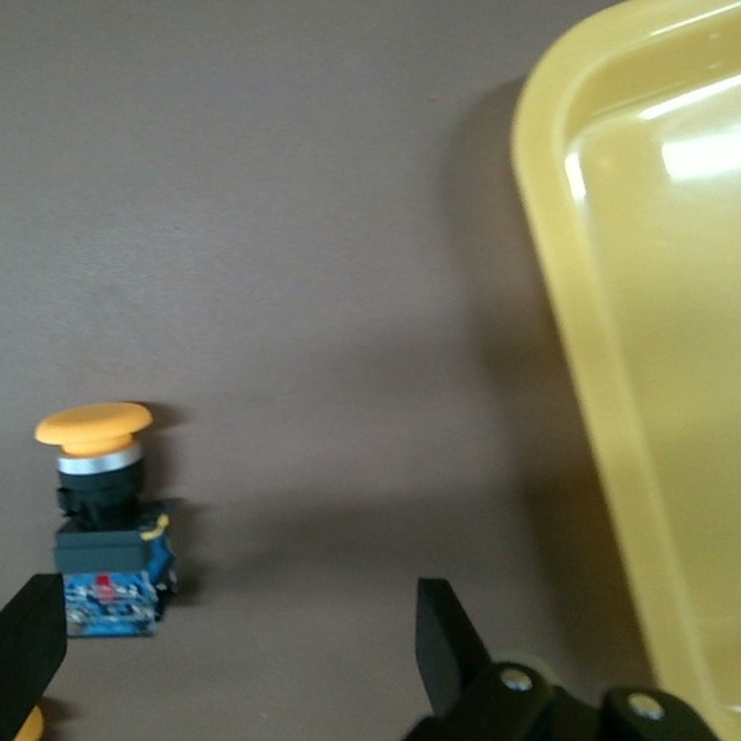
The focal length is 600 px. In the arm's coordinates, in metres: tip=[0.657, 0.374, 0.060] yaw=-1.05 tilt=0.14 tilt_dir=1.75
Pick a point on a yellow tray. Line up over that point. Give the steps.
Yellow tray: at (667, 309)
Spot straight below the gripper: (277, 518)
Offset right in the picture ≈ 0.135 m
Offset up in the picture ≈ 0.077 m
Picture right, in the arm's axes = (cos(yaw), sin(yaw)) = (cos(-1.05), sin(-1.05)) = (0.498, -0.867)
Picture up, in the arm's axes = (-sin(yaw), cos(yaw)) = (0.867, 0.498)
Move = offset right × picture right + offset up × picture up = 0.135 × (0.498, -0.867) + 0.077 × (0.867, 0.498) = (0.134, -0.079) m
Target = tip + move = (0.657, 0.374) + (0.134, -0.079) = (0.791, 0.295) m
Distance to move = √(0.134² + (-0.079)²) = 0.156 m
Lined up before the move (within 0.02 m)? 0.156 ≥ 0.02, so no
